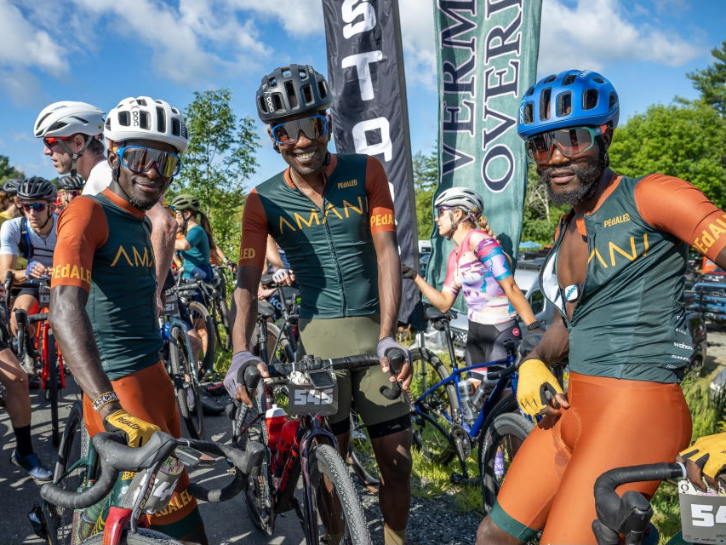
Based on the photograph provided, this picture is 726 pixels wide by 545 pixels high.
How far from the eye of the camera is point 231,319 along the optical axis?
9.31ft

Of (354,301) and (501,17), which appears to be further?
(501,17)

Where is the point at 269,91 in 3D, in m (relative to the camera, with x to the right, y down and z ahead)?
(-0.49, -0.94, 2.78)

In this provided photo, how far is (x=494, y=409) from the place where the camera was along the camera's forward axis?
13.2 ft

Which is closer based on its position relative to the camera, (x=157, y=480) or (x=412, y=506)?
(x=157, y=480)

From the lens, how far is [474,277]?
16.4 ft

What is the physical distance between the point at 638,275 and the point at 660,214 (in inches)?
9.2

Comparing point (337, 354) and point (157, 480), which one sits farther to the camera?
point (337, 354)

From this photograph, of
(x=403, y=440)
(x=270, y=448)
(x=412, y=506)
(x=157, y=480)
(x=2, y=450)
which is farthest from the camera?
(x=2, y=450)

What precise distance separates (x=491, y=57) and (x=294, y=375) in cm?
640

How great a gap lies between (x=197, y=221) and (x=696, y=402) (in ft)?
23.1

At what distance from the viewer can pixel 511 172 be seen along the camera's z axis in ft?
24.2

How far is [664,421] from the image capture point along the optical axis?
1893mm

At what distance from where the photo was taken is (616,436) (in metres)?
1.89

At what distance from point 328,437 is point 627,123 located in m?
61.6

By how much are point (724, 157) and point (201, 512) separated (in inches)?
2590

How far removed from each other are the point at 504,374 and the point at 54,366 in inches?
174

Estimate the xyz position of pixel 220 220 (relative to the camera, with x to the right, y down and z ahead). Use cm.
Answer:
(-305, -110, 1136)

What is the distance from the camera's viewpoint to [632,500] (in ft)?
4.26

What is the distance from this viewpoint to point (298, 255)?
2.97 metres

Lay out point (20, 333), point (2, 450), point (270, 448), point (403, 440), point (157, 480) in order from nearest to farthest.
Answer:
point (157, 480)
point (403, 440)
point (270, 448)
point (2, 450)
point (20, 333)

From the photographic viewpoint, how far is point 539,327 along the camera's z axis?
420cm

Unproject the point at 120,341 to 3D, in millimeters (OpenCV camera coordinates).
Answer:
(-1094, 309, 2391)
